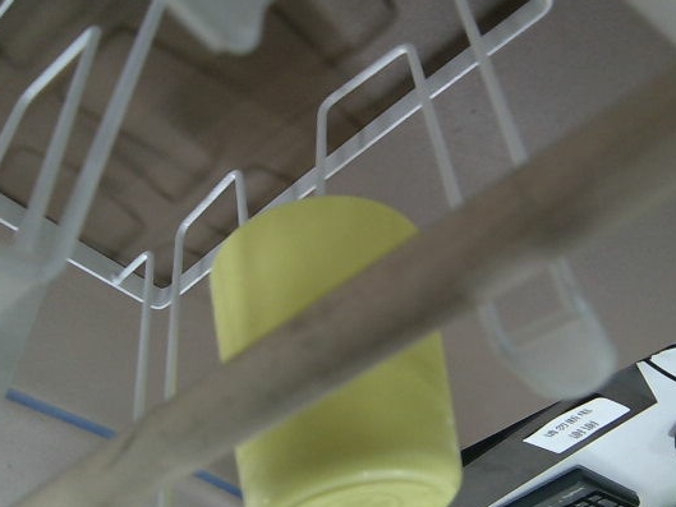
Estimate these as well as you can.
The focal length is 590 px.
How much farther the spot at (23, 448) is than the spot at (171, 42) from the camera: 17.2cm.
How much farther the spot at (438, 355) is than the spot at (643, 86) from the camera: 10.0cm.
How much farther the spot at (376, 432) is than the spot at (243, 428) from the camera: 4.4cm.
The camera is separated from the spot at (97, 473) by 10.5cm.
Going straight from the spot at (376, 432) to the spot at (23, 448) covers 35.1cm.
